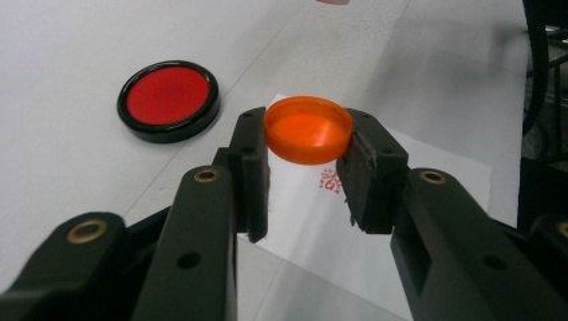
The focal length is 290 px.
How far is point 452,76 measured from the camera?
228mm

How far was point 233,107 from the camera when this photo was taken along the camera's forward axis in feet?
0.689

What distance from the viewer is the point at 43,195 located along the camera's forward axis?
6.77 inches

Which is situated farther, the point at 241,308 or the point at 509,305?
the point at 241,308

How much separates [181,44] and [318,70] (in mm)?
120

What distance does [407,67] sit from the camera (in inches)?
9.20

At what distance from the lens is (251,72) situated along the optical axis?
0.230m

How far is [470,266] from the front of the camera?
0.159 feet

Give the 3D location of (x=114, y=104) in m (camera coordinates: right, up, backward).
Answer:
(-0.124, 0.041, -0.211)

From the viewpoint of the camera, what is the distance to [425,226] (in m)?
0.061

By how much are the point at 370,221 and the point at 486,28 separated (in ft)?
0.921

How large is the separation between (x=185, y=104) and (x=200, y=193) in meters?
0.143

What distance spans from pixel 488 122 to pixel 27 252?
0.965 ft

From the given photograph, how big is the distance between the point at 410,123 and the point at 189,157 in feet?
0.496

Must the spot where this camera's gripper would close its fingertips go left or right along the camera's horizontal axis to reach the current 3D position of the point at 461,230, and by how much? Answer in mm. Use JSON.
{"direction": "right", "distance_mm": 30}

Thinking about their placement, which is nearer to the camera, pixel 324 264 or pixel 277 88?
pixel 324 264

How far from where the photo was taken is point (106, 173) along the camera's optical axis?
0.180 meters

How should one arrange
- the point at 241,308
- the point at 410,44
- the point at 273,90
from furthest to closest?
1. the point at 410,44
2. the point at 273,90
3. the point at 241,308

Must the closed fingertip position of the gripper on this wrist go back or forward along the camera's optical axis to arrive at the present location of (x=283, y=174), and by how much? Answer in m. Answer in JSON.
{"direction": "forward", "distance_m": 0.072}

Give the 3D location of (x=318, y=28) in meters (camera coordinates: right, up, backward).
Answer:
(0.031, 0.119, -0.261)

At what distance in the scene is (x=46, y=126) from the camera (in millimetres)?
201

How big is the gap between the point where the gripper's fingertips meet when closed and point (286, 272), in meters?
0.074

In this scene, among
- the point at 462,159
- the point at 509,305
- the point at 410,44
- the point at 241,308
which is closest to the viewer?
the point at 509,305

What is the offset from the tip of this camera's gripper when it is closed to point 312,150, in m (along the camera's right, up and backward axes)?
(0.003, -0.002, 0.031)

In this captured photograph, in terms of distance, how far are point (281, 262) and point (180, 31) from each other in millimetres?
220

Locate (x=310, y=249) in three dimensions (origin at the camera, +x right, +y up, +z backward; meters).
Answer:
(0.014, -0.047, -0.155)

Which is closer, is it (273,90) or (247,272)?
(247,272)
